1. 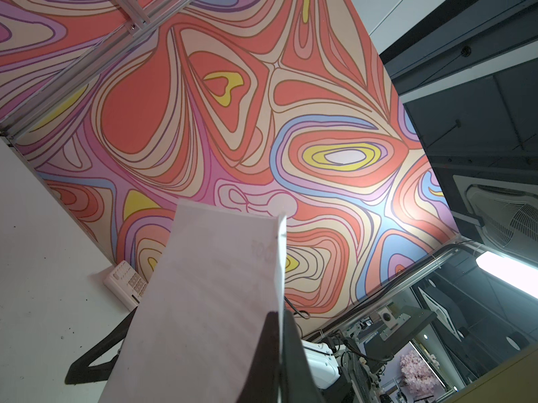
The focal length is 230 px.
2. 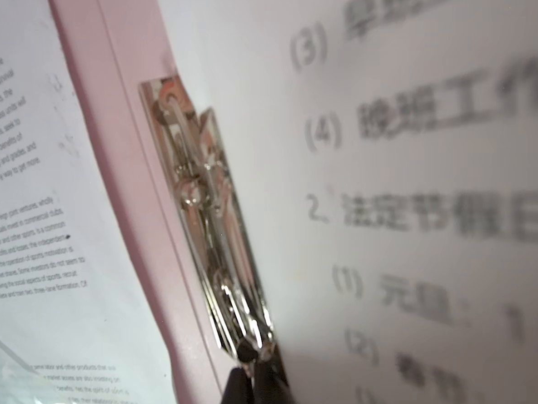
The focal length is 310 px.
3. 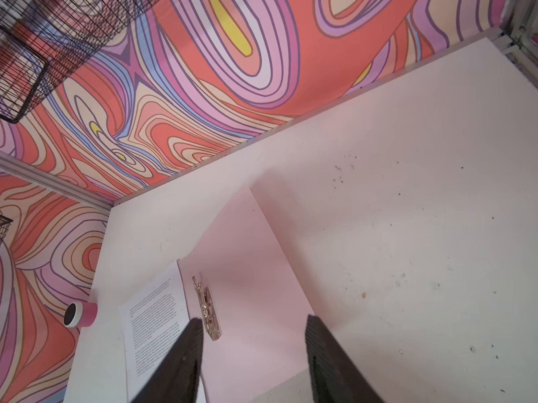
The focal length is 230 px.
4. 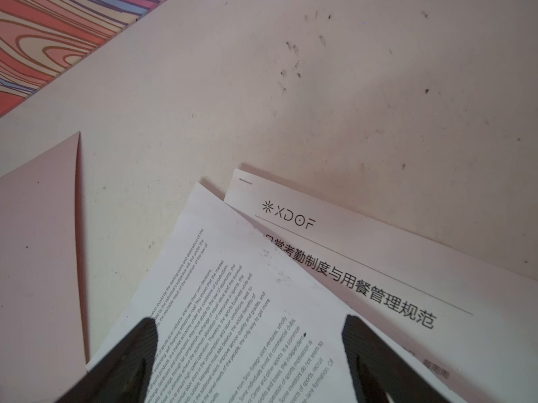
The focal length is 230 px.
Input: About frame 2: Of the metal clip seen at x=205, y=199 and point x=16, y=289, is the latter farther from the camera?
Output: yes
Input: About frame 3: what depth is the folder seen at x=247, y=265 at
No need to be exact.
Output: approx. 48cm
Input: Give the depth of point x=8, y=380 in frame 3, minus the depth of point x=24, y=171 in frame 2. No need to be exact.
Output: 39cm
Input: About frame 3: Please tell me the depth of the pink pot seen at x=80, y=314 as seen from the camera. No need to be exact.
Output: approx. 59cm
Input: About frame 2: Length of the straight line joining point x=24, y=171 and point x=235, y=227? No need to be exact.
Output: approx. 11cm
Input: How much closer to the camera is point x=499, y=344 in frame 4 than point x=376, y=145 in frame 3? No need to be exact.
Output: 32cm
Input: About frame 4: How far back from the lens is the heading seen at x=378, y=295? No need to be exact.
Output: approx. 16cm
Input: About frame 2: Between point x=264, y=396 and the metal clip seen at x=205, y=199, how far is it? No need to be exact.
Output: approx. 5cm
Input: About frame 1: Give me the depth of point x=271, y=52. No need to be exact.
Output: approx. 62cm
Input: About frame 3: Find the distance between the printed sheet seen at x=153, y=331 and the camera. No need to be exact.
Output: approx. 52cm
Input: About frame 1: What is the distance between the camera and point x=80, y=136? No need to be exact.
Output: approx. 65cm
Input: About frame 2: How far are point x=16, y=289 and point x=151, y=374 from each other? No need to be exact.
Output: approx. 9cm
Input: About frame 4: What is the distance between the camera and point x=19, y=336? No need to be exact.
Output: approx. 27cm
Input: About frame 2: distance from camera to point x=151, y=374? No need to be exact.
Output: approx. 14cm
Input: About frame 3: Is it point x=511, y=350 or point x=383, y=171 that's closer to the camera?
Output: point x=511, y=350
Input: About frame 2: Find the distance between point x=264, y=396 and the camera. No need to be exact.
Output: approx. 8cm
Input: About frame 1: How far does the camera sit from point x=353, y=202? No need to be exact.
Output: approx. 70cm
